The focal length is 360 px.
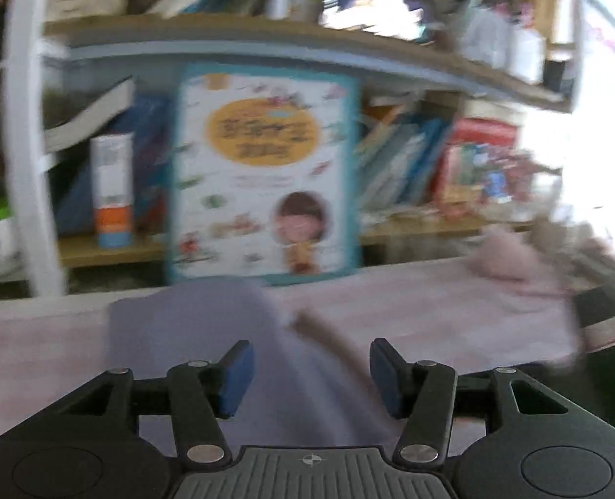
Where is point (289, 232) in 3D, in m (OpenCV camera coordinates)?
(-0.022, -0.021, 0.449)

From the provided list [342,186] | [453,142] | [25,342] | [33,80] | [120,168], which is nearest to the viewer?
[25,342]

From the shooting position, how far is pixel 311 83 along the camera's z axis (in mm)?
439

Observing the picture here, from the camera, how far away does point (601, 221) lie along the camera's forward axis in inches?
18.96

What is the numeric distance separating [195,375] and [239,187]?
13.98 inches

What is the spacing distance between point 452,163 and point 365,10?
1.057ft

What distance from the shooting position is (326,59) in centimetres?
44.0

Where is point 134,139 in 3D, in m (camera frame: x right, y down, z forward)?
(-0.225, -0.144, 0.421)

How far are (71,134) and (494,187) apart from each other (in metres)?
0.722

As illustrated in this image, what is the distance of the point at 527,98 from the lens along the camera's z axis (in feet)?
1.984

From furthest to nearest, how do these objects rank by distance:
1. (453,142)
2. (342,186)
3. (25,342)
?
(453,142) → (342,186) → (25,342)

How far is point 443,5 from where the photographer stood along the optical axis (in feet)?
1.384

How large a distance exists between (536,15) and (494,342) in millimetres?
589

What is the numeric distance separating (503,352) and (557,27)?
717mm

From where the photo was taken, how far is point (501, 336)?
341mm

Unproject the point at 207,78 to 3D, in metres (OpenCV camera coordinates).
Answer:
(-0.123, -0.210, 0.400)

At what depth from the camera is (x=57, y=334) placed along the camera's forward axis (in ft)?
0.907

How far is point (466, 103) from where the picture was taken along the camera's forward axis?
58.9 cm

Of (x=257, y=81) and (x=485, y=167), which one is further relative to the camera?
(x=485, y=167)

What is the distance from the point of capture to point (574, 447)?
0.048 m

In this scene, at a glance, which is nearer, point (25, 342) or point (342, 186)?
point (25, 342)

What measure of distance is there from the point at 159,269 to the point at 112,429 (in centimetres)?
39.2

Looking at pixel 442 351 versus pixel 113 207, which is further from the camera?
pixel 113 207
